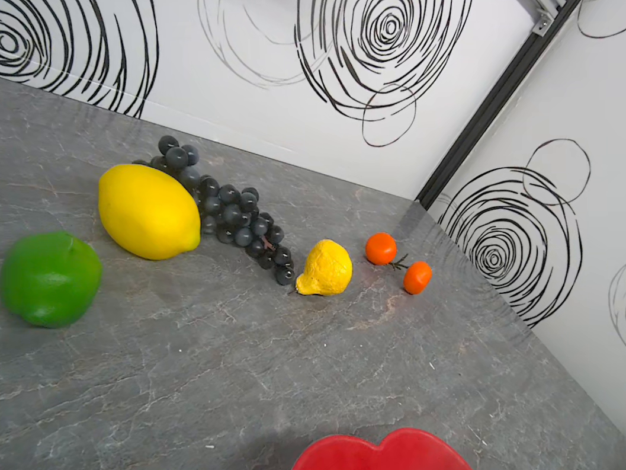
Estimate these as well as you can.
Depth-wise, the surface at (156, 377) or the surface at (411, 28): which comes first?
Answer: surface at (156, 377)
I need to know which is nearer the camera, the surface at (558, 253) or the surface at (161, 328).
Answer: surface at (161, 328)
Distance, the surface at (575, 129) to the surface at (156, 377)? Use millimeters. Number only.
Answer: 789
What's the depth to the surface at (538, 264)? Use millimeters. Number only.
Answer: 732
